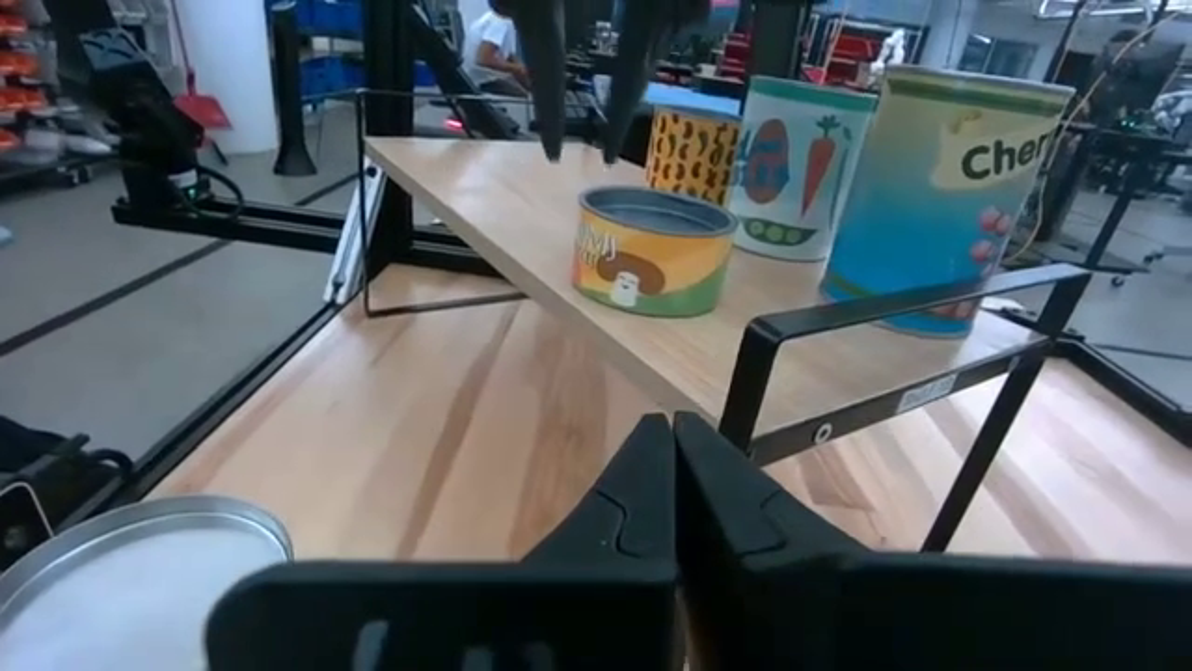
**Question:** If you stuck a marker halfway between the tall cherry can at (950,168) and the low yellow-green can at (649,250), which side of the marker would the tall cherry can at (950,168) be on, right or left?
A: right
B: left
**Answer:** A

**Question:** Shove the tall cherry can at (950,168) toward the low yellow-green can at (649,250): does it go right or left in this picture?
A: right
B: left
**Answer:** B

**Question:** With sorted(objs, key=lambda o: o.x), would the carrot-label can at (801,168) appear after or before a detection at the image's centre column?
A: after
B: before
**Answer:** A

